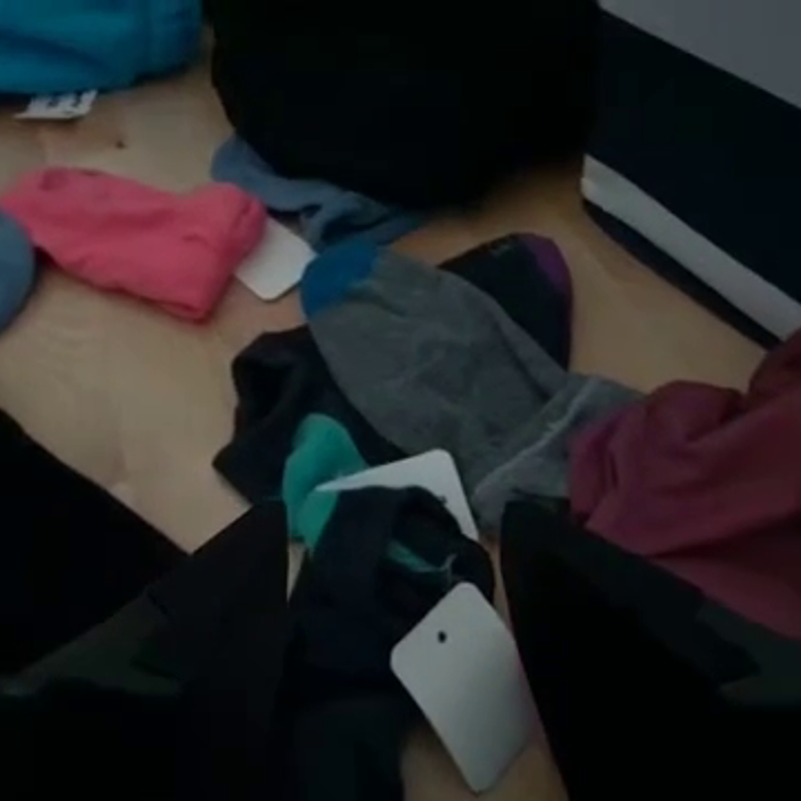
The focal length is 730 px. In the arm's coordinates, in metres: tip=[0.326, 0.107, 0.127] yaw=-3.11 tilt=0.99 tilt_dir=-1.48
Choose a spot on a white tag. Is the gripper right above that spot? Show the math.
White tag: pixel (455, 657)
Where the gripper would land: (400, 708)
Error right in the picture ~ 0.015 m
Error up in the picture ~ 0.013 m
Picture right, in the arm's axes = (cos(yaw), sin(yaw)) = (cos(-3.11), sin(-3.11)) = (-1.000, -0.032)
Picture up, in the arm's axes = (-sin(yaw), cos(yaw)) = (0.032, -1.000)
Move = error right * picture right + error up * picture up = 0.015 * (-1.000, -0.032) + 0.013 * (0.032, -1.000) = (-0.015, -0.013) m
Goal = tip + move = (0.326, 0.107) + (-0.015, -0.013) = (0.311, 0.094) m
Distance to move = sqrt((-0.015)**2 + (-0.013)**2) = 0.01985 m
Lined up (within 0.02 m)? 0.01985 < 0.02, so yes
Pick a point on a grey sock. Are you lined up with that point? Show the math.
Grey sock: pixel (443, 374)
Where the gripper would land: (400, 708)
Error right in the picture ~ 0.022 m
Error up in the picture ~ 0.116 m
Picture right, in the arm's axes = (cos(yaw), sin(yaw)) = (cos(-3.11), sin(-3.11)) = (-1.000, -0.032)
Picture up, in the arm's axes = (-sin(yaw), cos(yaw)) = (0.032, -1.000)
Move = error right * picture right + error up * picture up = 0.022 * (-1.000, -0.032) + 0.116 * (0.032, -1.000) = (-0.018, -0.117) m
Goal = tip + move = (0.326, 0.107) + (-0.018, -0.117) = (0.308, -0.010) m
Distance to move = sqrt((-0.018)**2 + (-0.117)**2) = 0.118 m
Lined up (within 0.02 m)? 0.118 >= 0.02, so no
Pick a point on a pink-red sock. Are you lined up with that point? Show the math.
Pink-red sock: pixel (152, 243)
Where the gripper would land: (400, 708)
Error right in the picture ~ -0.098 m
Error up in the picture ~ 0.192 m
Picture right, in the arm's axes = (cos(yaw), sin(yaw)) = (cos(-3.11), sin(-3.11)) = (-1.000, -0.032)
Picture up, in the arm's axes = (-sin(yaw), cos(yaw)) = (0.032, -1.000)
Move = error right * picture right + error up * picture up = -0.098 * (-1.000, -0.032) + 0.192 * (0.032, -1.000) = (0.104, -0.189) m
Goal = tip + move = (0.326, 0.107) + (0.104, -0.189) = (0.430, -0.082) m
Distance to move = sqrt(0.104**2 + (-0.189)**2) = 0.216 m
Lined up (within 0.02 m)? 0.216 >= 0.02, so no
